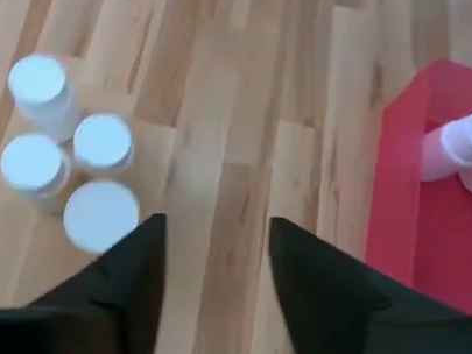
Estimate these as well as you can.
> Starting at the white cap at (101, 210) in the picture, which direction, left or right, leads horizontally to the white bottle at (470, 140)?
Right.
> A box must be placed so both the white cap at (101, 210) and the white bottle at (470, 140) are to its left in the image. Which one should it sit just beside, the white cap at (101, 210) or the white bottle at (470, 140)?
The white bottle.
